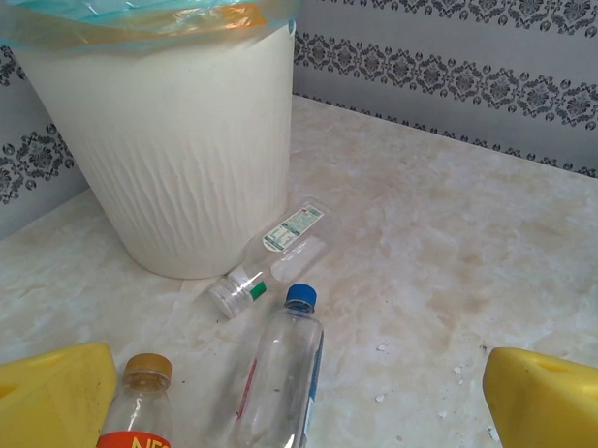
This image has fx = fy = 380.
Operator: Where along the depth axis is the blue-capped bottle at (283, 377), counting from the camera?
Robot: 35.6cm
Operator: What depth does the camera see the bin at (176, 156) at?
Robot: 32.2cm
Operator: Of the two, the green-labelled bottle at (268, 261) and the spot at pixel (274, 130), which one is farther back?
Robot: the green-labelled bottle at (268, 261)
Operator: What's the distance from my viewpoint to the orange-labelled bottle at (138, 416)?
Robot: 30.9cm
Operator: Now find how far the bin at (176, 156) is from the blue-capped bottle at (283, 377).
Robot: 22.4cm
